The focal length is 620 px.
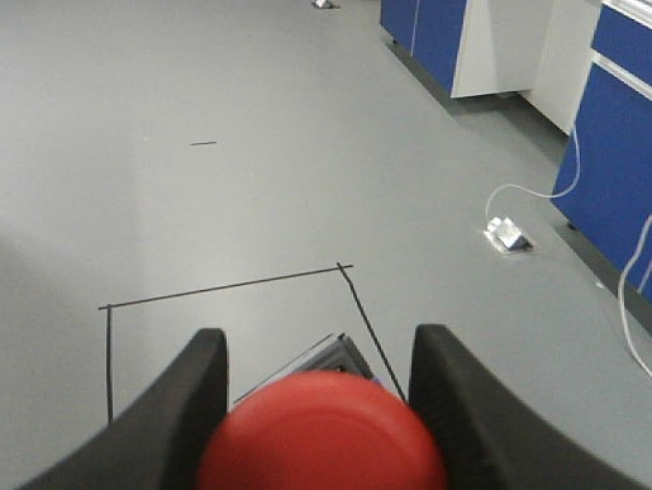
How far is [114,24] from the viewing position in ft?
9.783

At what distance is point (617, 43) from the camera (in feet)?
4.635

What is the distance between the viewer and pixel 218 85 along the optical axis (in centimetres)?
250.0

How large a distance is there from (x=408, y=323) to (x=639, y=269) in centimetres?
56.2

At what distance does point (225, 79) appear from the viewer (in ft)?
8.387

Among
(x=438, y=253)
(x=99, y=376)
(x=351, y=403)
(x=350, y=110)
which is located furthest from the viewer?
(x=350, y=110)

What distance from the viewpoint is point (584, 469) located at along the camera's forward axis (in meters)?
0.075

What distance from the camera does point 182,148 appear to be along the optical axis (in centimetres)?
211.7

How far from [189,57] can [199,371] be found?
2801 mm

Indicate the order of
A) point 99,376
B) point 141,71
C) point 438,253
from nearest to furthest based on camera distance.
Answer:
point 99,376
point 438,253
point 141,71

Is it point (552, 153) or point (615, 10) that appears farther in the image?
point (552, 153)

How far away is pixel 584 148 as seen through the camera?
5.301 ft

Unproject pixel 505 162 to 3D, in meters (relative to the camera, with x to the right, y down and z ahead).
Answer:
(0.609, -0.280, 2.110)

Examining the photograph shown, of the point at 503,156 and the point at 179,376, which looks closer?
the point at 179,376

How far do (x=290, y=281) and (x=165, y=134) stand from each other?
87.9cm

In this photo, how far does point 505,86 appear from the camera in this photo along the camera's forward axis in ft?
7.755

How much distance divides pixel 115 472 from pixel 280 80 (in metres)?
2.595

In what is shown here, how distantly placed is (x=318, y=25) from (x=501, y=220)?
5.610 ft

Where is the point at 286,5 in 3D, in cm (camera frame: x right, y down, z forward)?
(-20.9, -127.7, 327.5)

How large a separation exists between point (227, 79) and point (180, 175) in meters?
0.735

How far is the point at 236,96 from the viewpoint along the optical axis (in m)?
2.434

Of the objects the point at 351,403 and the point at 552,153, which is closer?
the point at 351,403

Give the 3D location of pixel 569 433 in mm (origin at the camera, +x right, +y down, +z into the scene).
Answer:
(496, 384, 1309)
